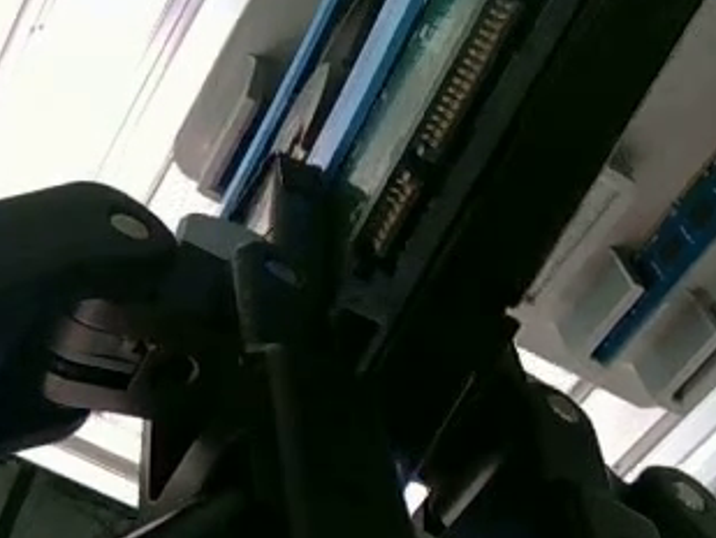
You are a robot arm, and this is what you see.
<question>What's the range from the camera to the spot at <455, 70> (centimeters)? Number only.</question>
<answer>12</answer>
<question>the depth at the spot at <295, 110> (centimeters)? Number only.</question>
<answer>21</answer>
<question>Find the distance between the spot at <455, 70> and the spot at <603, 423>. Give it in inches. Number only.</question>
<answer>11</answer>
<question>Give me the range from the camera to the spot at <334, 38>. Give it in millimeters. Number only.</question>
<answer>214</answer>
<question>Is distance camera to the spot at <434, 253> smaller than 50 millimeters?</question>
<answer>Nope</answer>
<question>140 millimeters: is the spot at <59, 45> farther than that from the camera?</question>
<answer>Yep</answer>
